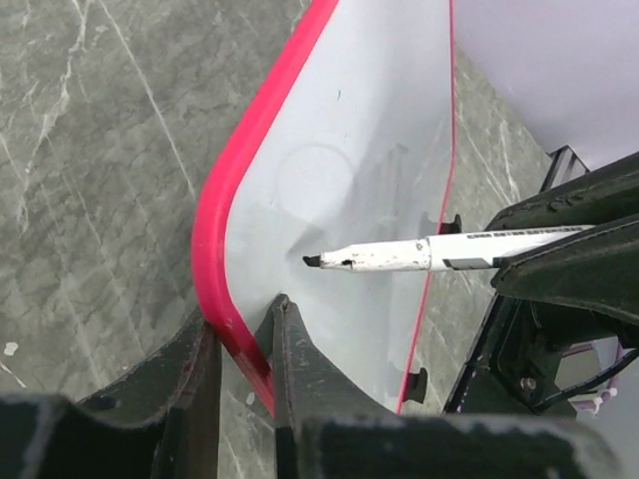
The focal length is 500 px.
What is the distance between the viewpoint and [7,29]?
1.006 feet

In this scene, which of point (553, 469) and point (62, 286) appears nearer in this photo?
point (553, 469)

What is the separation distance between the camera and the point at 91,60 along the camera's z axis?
1.098ft

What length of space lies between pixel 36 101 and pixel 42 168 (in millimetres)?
47

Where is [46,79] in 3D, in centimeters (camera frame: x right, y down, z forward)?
(-17.6, -10.3, 31.0)

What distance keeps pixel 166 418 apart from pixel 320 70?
11.7 cm

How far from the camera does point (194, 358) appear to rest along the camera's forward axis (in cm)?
9.5

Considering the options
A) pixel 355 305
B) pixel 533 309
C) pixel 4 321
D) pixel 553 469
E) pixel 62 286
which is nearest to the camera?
pixel 553 469

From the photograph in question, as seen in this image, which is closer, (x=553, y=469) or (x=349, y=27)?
(x=553, y=469)

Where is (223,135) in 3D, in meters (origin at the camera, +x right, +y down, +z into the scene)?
(-0.073, -0.078, 0.377)

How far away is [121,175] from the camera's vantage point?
31.7 centimetres

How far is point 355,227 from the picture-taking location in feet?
0.631

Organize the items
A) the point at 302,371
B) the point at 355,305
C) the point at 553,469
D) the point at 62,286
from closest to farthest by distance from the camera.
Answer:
the point at 553,469
the point at 302,371
the point at 355,305
the point at 62,286

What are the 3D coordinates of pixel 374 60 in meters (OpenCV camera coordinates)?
(0.020, -0.068, 0.194)

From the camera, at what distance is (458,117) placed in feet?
1.907

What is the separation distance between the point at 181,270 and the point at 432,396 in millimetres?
224

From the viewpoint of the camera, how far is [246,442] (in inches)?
11.91

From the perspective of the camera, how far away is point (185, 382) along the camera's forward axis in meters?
0.084

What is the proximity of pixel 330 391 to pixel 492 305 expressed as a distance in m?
0.446

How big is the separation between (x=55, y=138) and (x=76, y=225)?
2.33 inches

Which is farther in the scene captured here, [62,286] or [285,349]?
[62,286]

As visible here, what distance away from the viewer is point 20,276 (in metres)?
0.261

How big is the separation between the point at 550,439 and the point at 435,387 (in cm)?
39.9
